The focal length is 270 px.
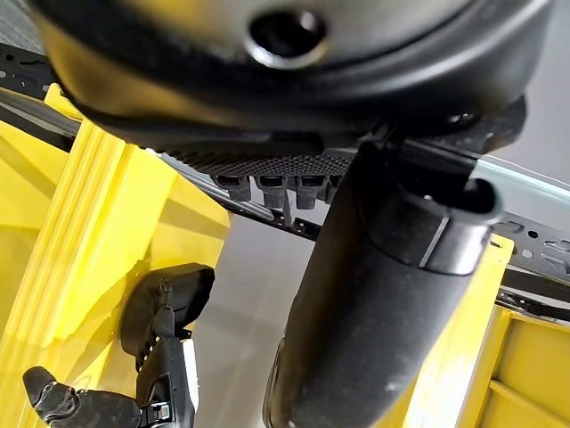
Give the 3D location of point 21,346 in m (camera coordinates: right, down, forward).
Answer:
(-0.270, 0.114, 0.259)

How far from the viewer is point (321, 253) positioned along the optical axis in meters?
0.071

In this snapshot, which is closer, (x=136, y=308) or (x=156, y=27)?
(x=156, y=27)

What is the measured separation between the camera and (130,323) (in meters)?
0.356

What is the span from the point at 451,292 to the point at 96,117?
89 millimetres

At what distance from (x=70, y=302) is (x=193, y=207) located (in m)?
0.224

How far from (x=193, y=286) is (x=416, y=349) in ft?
1.236

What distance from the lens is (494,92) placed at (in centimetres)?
4.7

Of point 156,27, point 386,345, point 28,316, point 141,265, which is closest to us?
point 156,27

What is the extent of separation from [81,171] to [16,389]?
219 mm

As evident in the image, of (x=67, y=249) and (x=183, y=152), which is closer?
(x=183, y=152)

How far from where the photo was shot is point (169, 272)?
397 millimetres

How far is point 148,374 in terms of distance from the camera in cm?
27.0

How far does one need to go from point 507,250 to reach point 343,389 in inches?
11.56

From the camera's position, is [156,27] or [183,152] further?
[183,152]

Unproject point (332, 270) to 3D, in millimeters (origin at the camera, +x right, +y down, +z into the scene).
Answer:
(8, 10, 66)

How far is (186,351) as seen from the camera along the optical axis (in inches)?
11.51

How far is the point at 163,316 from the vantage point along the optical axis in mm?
325

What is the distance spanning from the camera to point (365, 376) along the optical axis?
0.072 m

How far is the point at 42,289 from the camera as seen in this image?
265 millimetres

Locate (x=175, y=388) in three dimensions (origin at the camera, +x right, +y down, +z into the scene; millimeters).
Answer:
(-119, 153, 260)

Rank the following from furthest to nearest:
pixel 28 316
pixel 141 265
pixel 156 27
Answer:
1. pixel 141 265
2. pixel 28 316
3. pixel 156 27

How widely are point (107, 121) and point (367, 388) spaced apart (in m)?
0.093
